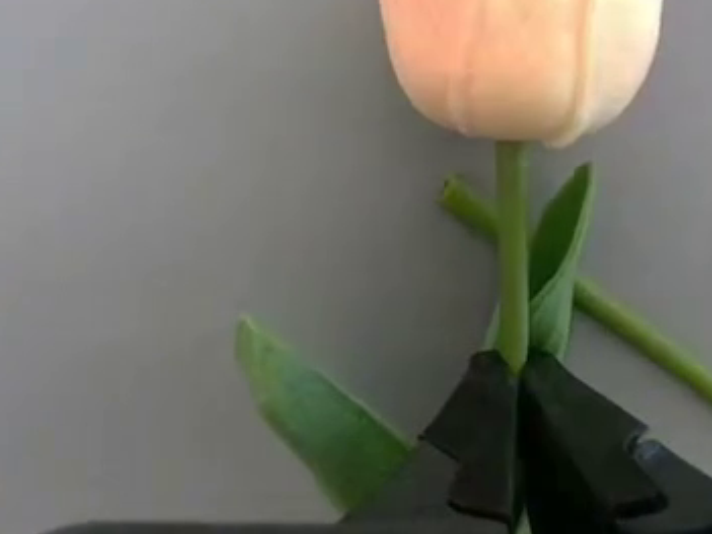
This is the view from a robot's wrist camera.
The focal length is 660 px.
Is it the white tulip seen at (522, 19) or the loose stem seen at (692, 378) that's farther from the camera?
(a) the white tulip (b) the loose stem
Answer: b
Distance of the white tulip seen at (522, 19) relative to the loose stem seen at (692, 378)?
(a) 0.035 meters (b) 0.067 meters
Answer: b
Determine whether the grey worktop seen at (39, 171) is located at a distance greater than 0.24 meters from the camera.
(a) No (b) Yes
Answer: a
